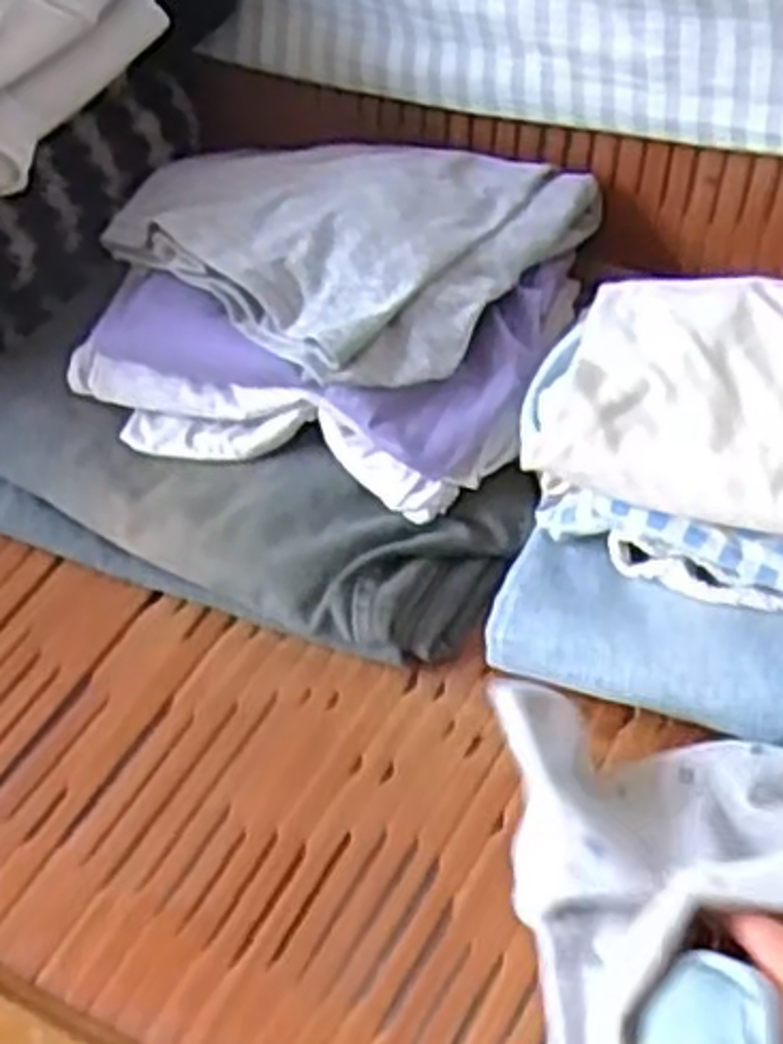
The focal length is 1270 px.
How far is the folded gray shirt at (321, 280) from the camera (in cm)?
64.0
